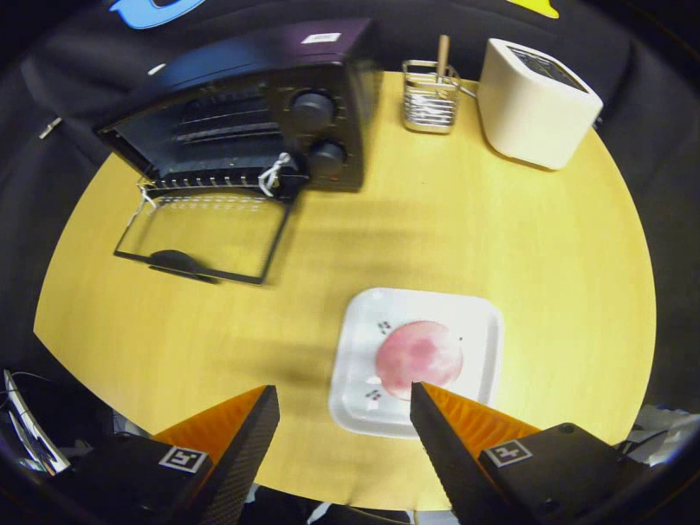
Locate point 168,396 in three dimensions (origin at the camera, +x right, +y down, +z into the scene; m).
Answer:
(-0.232, 0.193, 0.269)

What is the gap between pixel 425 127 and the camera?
0.356 metres

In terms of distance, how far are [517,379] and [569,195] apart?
274 millimetres

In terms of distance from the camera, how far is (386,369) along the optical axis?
0.241 metres

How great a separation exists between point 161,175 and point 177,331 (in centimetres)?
27.7

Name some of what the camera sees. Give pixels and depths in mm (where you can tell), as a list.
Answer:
- white toaster (534, 103): 218 mm
- white square plate (480, 319): 255 mm
- small wire basket (430, 98)
- black toaster oven (268, 107): 212 mm
- round wooden table (546, 246): 270 mm

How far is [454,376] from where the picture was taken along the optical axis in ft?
0.759

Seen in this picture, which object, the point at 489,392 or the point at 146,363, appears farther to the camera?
the point at 146,363

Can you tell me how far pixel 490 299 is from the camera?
264 millimetres

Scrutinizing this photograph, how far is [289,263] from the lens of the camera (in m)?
0.318

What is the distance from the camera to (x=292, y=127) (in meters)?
0.238

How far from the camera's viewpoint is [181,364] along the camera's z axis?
284 millimetres

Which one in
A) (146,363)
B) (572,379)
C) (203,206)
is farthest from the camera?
(203,206)

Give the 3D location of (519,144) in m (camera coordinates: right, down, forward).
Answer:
(0.217, -0.177, 0.287)

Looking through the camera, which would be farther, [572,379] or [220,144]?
[220,144]

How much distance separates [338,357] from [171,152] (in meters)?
0.437

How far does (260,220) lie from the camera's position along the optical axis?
341mm

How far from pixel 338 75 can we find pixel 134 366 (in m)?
0.460
